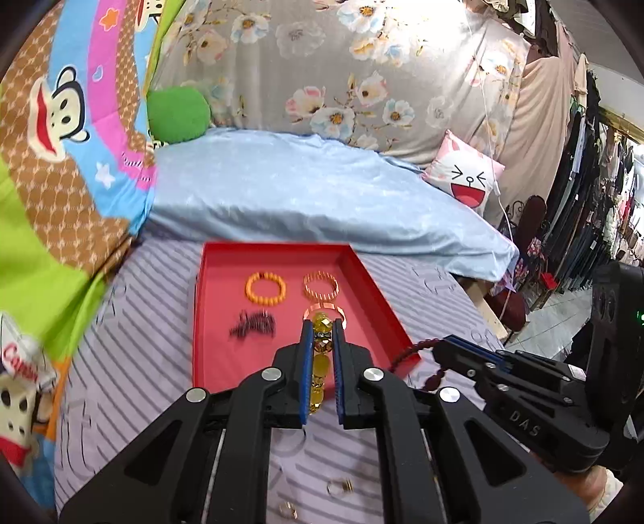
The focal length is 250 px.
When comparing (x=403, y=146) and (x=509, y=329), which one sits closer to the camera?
(x=509, y=329)

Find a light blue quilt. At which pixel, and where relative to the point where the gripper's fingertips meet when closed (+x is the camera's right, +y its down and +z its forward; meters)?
(302, 194), offset (-0.048, -0.202, 0.462)

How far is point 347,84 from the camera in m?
0.95

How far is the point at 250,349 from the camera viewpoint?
0.27m

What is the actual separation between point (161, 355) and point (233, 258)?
0.19m

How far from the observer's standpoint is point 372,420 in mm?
66

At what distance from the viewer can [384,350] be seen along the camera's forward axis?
0.31m

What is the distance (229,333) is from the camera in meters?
0.28

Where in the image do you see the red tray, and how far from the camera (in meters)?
(372, 290), 0.351 meters

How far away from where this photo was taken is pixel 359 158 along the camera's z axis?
1.06 metres

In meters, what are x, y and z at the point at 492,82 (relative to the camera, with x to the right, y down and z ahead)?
(0.919, -0.968, 0.828)

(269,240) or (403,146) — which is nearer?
(269,240)

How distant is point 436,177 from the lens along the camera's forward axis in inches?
42.92

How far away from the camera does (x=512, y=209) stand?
3.862ft

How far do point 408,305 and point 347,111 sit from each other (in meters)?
1.05

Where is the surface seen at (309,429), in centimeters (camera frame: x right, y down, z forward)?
(-1.3, 17.0, 21.1)

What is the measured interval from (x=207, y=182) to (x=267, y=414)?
585 millimetres

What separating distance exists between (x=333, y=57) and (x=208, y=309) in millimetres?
1148

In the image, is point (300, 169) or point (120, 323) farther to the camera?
point (300, 169)

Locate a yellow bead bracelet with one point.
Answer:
(321,363)
